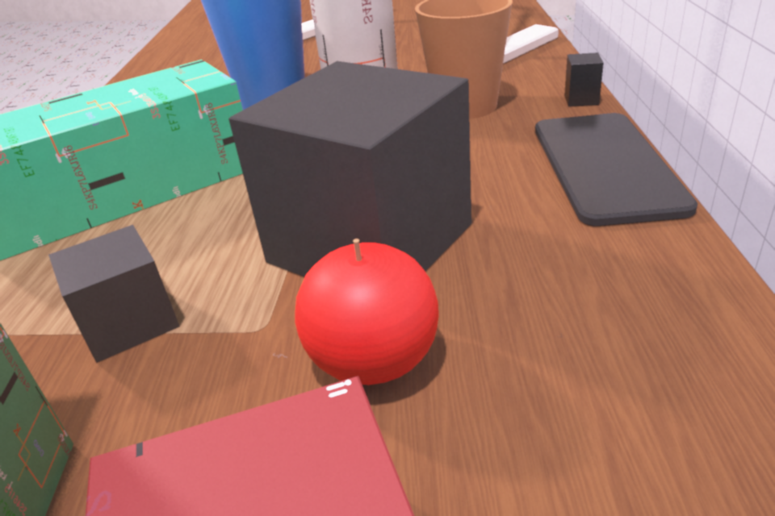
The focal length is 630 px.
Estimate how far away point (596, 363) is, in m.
0.296
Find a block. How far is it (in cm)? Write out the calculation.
Position in the image: (584, 79)
Opposite edges: (582, 106), (585, 53)
Size in pixels = √((585 - 582)² + (106 - 53)²) = 53 px
Actual size ≈ 4.3 cm
Distance = focal length · actual size / size in pixels = 630 · 4.3 / 53 = 51.1 cm
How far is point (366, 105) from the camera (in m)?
0.328
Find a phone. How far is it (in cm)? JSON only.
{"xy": [612, 171], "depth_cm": 42.4}
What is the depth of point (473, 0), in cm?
53.8
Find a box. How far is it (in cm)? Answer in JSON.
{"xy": [358, 164], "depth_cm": 29.5}
